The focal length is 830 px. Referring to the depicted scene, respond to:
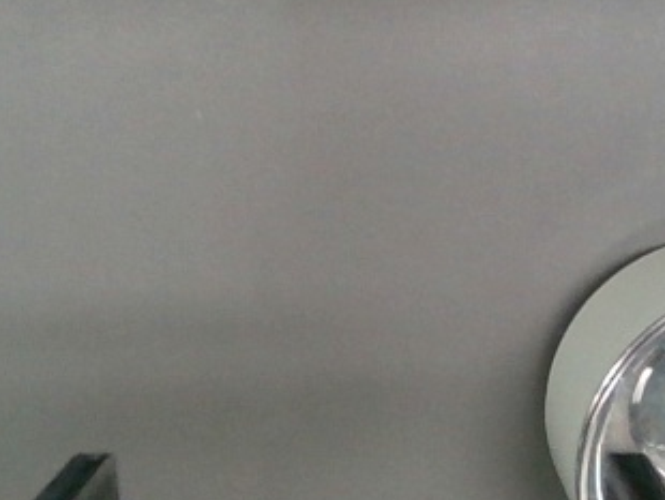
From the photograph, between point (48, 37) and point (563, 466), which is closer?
point (563, 466)

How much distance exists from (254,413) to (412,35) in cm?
30.3

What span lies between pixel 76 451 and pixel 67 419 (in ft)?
0.086

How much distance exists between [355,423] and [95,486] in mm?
498

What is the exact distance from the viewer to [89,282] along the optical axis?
0.634 m

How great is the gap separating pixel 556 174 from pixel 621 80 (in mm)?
81

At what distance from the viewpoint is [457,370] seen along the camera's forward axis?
2.032 feet

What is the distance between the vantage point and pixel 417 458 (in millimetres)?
636

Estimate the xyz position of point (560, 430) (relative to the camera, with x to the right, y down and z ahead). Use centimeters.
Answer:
(15.1, 11.8, 54.5)

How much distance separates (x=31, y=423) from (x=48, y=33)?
29.3 centimetres

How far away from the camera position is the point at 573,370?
1.781 feet

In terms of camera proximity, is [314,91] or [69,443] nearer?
[314,91]

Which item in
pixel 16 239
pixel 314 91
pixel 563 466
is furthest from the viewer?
pixel 16 239

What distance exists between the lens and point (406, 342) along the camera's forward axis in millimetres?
619

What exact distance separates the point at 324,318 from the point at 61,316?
197 millimetres

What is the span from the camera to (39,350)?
64.8 cm

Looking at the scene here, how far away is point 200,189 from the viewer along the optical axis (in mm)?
612

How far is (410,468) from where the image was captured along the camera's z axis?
63.8 centimetres

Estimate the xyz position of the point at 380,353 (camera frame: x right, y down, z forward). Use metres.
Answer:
(0.037, 0.076, 0.623)

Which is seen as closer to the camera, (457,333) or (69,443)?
(457,333)

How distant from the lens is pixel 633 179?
57.9 centimetres

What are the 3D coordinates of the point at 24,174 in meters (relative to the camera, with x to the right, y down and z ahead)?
(-0.224, -0.056, 0.623)

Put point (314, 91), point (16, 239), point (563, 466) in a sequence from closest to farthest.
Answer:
point (563, 466), point (314, 91), point (16, 239)
